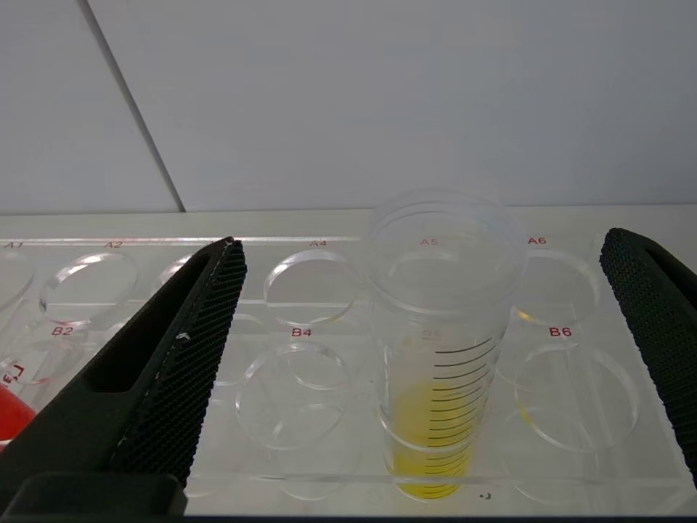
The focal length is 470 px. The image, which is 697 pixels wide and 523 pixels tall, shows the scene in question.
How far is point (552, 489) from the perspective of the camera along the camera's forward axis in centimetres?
16.0

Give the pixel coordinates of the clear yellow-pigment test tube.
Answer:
[443, 326]

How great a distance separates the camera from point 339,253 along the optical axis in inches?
10.03

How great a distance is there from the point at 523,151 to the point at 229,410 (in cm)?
19.0

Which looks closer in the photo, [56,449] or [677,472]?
[56,449]

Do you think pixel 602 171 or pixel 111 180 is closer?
pixel 602 171

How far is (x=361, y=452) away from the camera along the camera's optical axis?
0.174m

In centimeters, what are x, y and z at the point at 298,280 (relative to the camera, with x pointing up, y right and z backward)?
(-0.9, -2.5, -24.2)

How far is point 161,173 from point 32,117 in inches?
2.56

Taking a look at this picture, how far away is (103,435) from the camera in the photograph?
70 mm

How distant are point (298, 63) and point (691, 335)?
194mm

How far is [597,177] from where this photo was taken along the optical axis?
25.2 cm

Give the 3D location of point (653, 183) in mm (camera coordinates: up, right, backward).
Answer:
(44, 171, -251)

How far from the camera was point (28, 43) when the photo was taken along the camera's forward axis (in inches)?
8.92

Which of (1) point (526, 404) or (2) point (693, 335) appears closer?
(2) point (693, 335)

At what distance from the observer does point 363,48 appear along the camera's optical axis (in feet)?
0.697

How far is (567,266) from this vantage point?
234 millimetres

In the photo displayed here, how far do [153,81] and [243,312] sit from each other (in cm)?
11.8
